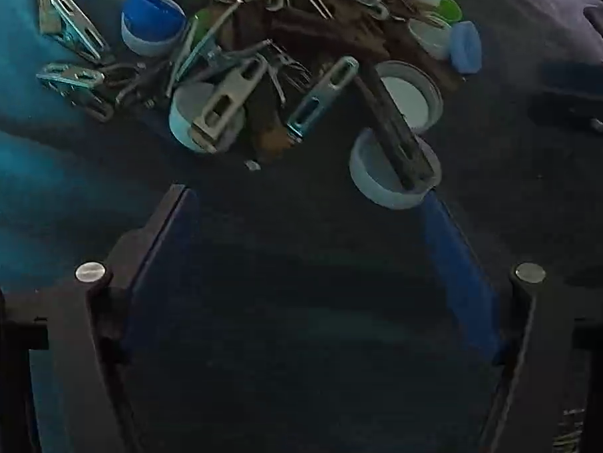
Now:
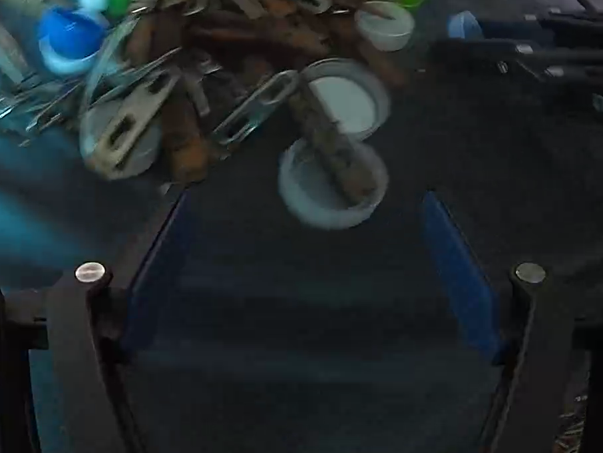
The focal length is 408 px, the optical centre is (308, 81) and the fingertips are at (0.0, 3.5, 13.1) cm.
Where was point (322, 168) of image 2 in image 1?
[386, 156]
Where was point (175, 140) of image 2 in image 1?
[263, 122]
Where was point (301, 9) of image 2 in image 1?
[365, 15]
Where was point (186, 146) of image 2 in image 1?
[271, 128]
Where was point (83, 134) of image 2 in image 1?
[172, 111]
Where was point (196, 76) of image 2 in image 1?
[275, 66]
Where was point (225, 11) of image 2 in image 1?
[299, 10]
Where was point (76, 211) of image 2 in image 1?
[164, 182]
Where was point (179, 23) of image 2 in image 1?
[260, 17]
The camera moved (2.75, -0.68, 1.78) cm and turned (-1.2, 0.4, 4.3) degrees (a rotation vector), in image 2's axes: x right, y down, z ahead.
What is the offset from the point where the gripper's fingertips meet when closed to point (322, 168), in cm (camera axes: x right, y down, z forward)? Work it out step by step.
Same point in image 1: (386, 156)
Lens distortion: small
Without the rotation = (386, 156) rotated by (1.2, -0.4, -4.3) degrees = (388, 141)
Parallax in x = 388 - 322 = 66 px
Pixels from centre = 388 - 308 = 80 px
Depth = (focal length * move right - pixels from centre * move ahead) / parallax = (408 * 2.75 - 80 * 1.78) / 66 = (1122 - 142.4) / 66 = 979.6 / 66 = 14.8 cm
Right of the camera = (x - centre x) * depth / focal length = (322 - 308) * 14.8 / 408 = 0.5 cm
Down from the camera = (y - centre y) * depth / focal length = (168 - 81) * 14.8 / 408 = 3.2 cm
Offset = (right, down, depth) - fingertips = (0.5, 3.2, 14.8) - (0.0, 3.5, 13.1) = (0.5, -0.3, 1.7) cm
Between the fingers? no
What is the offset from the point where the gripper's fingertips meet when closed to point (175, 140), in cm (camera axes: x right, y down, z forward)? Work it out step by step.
Same point in image 1: (263, 122)
Lens distortion: small
Without the rotation = (263, 122) rotated by (1.2, -0.4, -4.3) degrees = (263, 117)
Parallax in x = 263 - 175 = 88 px
Pixels from centre = 263 - 308 = -45 px
Depth = (focal length * move right - pixels from centre * move ahead) / parallax = (408 * 2.75 - (-45) * 1.78) / 88 = (1122 - (-80.1)) / 88 = 1202.1 / 88 = 13.7 cm
Right of the camera: about -4.7 cm
Down from the camera: about 2.0 cm
Offset = (right, down, depth) - fingertips = (-4.7, 2.0, 13.7) - (0.0, 3.5, 13.1) = (-4.7, -1.5, 0.6) cm
Between the fingers? maybe
